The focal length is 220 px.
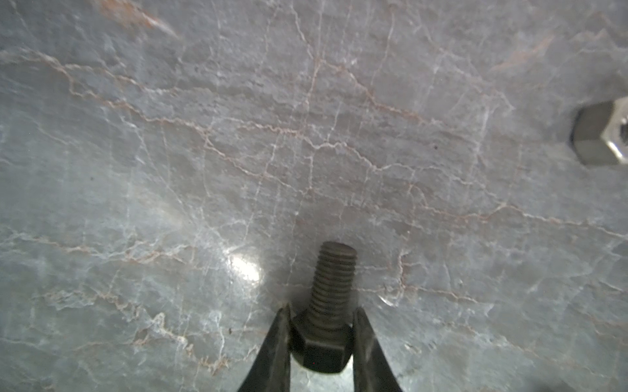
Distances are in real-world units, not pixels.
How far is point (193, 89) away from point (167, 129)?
19mm

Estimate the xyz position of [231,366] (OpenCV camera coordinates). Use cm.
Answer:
(-4.2, 7.5, 10.1)

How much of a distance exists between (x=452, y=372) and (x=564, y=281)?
0.07 m

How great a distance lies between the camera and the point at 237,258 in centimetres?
9.6

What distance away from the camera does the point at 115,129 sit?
0.09m

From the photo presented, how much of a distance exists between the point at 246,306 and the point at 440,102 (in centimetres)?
11.7

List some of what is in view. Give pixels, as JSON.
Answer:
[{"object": "dark bolt", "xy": [335, 281]}, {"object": "silver nut", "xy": [601, 136]}]

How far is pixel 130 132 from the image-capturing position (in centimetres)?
8.9

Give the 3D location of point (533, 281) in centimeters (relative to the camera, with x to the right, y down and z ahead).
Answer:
(9.8, 3.8, 10.1)

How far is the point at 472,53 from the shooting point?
9.0 cm

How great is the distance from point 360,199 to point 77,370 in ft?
0.48

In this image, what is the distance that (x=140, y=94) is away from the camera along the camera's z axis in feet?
0.29

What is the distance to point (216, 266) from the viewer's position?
3.77 inches

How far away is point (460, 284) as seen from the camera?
0.10 meters

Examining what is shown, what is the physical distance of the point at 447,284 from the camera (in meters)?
0.10
